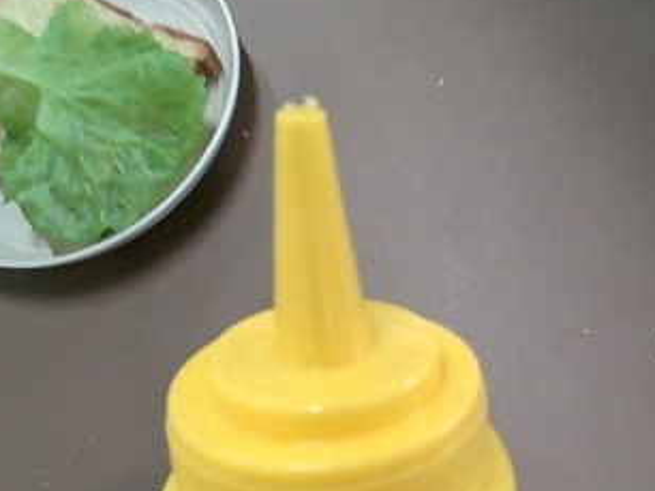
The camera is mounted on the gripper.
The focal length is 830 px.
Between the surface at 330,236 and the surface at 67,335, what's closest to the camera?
the surface at 330,236

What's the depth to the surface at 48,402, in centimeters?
42.0 centimetres

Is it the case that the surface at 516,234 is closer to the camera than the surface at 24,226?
yes

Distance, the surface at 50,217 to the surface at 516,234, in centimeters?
22.7 centimetres

